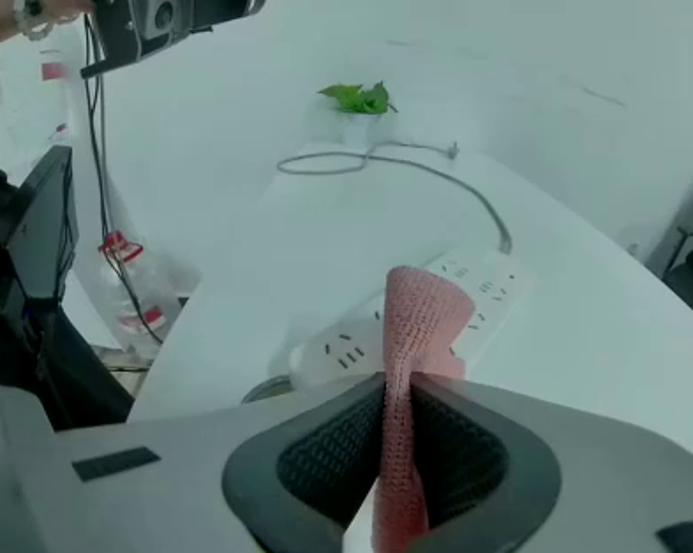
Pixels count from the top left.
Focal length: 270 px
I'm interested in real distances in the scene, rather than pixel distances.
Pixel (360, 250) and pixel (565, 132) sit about 100 cm from each other.
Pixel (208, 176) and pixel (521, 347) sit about 99 cm from each other.
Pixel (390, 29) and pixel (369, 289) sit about 77 cm from each other.
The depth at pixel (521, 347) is 20 cm.
